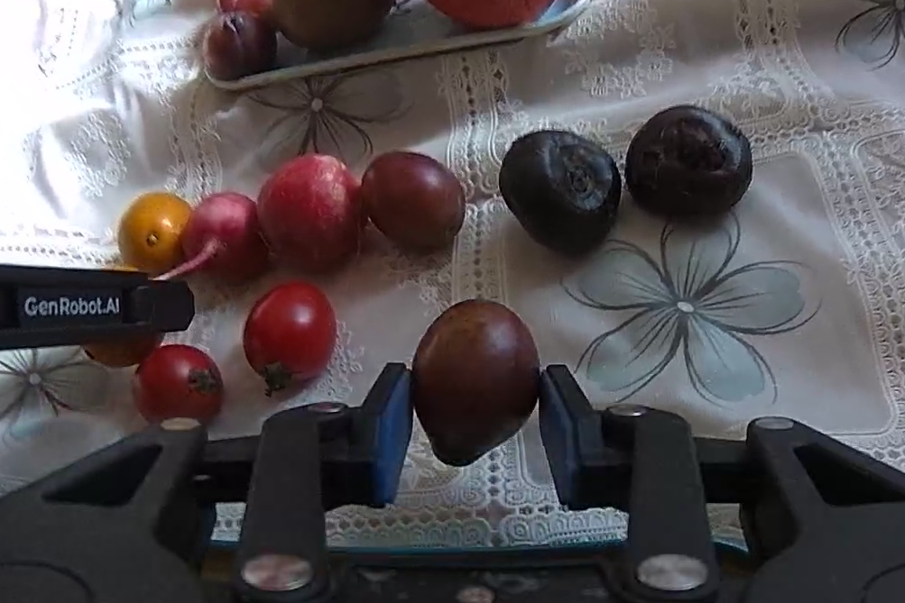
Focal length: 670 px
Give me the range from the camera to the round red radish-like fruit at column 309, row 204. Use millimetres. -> Roughly 243 millimetres from the viewpoint.
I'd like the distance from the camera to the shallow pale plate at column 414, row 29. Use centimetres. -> About 29.6 centimetres.
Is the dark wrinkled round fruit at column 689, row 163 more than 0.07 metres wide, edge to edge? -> Nope.
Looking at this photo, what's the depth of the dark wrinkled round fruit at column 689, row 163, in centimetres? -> Estimated at 21.6 centimetres.
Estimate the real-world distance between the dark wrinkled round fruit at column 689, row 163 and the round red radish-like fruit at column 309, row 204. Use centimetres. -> The distance is about 13.6 centimetres.
